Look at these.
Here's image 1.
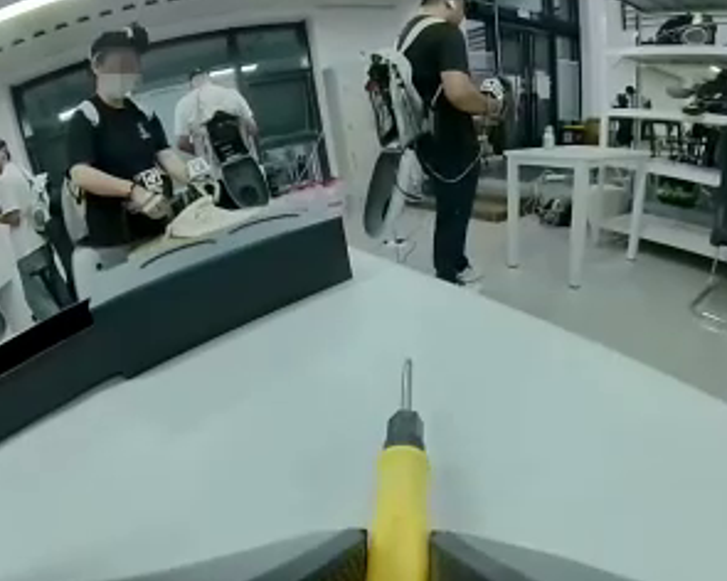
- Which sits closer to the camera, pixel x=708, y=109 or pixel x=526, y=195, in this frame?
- pixel x=708, y=109
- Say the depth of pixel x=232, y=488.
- 177 mm
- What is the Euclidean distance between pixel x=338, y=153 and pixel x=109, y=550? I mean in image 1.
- 5046 mm
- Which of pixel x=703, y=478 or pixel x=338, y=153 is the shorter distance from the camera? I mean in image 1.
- pixel x=703, y=478
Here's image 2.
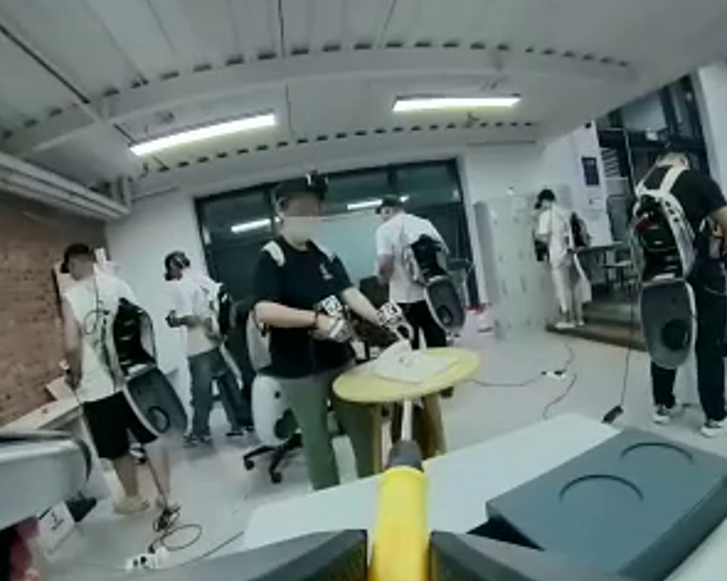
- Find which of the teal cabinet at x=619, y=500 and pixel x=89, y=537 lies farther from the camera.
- pixel x=89, y=537
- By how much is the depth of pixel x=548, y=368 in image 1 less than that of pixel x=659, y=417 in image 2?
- 1505 mm
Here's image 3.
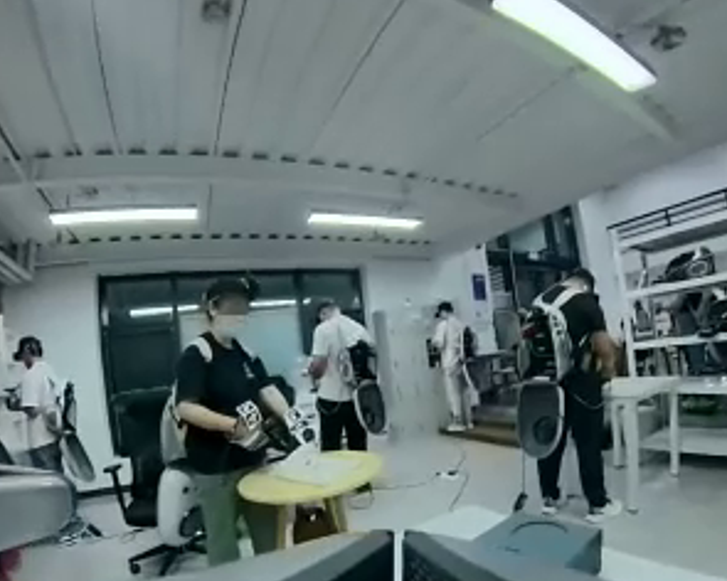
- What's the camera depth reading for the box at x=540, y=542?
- 397 mm
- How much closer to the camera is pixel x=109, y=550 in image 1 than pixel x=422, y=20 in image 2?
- 2359 mm
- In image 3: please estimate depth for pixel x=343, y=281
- 5693 mm
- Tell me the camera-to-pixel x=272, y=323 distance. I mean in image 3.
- 5148 mm
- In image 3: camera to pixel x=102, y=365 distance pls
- 4120 mm
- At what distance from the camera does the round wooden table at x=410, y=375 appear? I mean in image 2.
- 1293 mm
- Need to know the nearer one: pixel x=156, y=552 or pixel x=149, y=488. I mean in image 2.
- pixel x=156, y=552
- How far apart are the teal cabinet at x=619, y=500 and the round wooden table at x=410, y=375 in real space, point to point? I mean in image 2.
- 1038 mm
